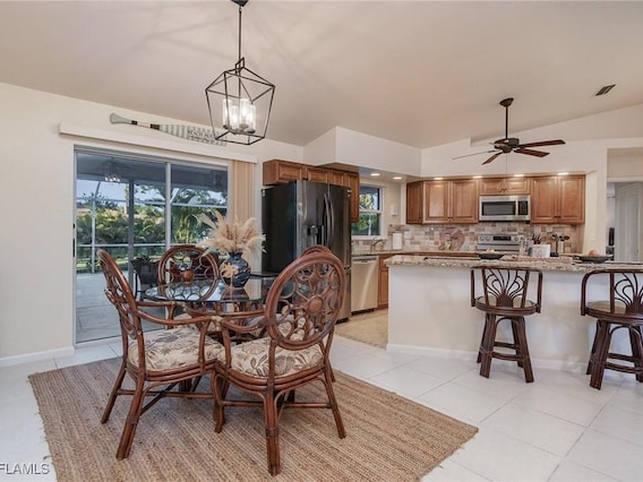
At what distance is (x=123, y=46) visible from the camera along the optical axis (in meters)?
2.75

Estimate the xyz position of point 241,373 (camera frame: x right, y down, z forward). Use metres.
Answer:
(-0.40, 0.68, 1.79)

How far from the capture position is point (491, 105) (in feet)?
14.3

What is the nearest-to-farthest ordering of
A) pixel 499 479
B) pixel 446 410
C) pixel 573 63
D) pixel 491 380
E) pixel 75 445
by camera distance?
pixel 499 479 → pixel 75 445 → pixel 446 410 → pixel 491 380 → pixel 573 63

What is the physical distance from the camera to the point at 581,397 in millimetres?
2410

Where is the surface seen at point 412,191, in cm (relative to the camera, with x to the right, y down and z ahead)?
(163, -87, 614)

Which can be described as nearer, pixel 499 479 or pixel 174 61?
pixel 499 479

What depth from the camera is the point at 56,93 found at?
3.23 metres

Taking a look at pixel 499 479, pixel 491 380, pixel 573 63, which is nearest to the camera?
pixel 499 479

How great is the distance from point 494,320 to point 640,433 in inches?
40.8

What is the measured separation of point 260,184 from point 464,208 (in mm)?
3402

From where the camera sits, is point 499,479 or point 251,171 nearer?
point 499,479

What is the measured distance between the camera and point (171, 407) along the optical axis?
7.62ft

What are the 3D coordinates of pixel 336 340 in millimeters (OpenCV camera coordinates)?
(176, 1107, 3893)

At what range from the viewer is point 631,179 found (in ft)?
17.6

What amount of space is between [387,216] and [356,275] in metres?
1.67

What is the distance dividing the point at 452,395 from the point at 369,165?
3.23 meters

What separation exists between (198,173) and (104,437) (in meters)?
3.02

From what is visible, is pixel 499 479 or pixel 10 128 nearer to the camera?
pixel 499 479

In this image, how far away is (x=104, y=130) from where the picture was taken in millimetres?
3436

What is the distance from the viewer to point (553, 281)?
9.78ft

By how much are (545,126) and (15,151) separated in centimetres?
657

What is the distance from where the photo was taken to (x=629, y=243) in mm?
5865
